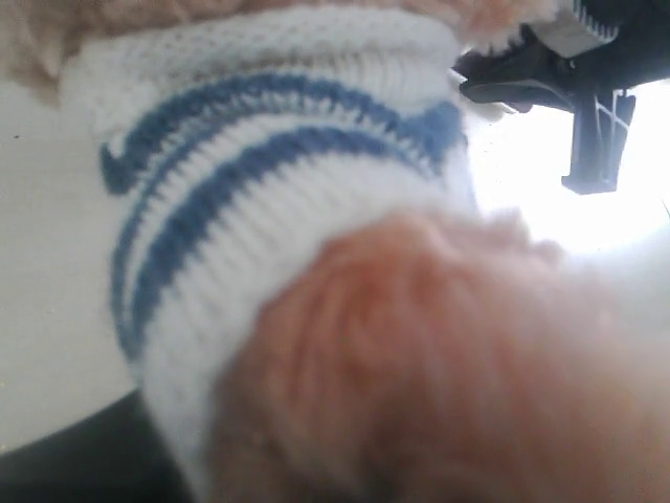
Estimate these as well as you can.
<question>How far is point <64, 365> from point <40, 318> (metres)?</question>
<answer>about 0.022 metres</answer>
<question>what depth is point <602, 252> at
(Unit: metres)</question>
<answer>about 0.608 metres</answer>
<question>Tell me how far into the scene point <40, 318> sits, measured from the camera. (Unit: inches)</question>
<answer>about 8.6 inches</answer>
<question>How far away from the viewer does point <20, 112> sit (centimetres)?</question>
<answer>about 24.2 centimetres</answer>
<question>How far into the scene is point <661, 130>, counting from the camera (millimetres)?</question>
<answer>about 933 millimetres</answer>
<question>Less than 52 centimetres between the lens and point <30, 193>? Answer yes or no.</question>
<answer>yes</answer>
